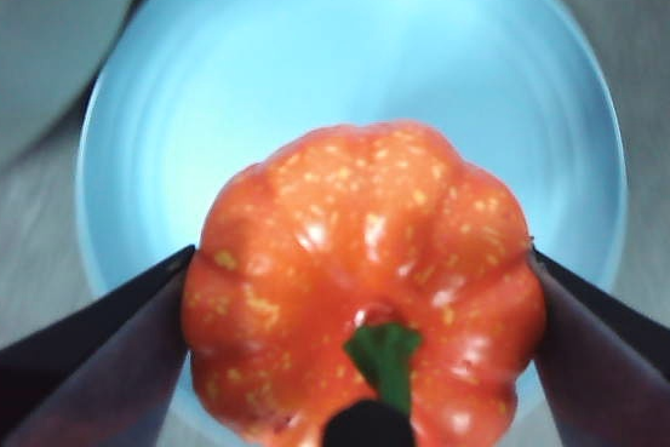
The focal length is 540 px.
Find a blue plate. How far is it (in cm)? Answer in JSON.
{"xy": [338, 10], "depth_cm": 22.4}
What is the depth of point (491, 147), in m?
0.222
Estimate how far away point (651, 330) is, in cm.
9.3
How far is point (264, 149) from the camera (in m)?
0.226
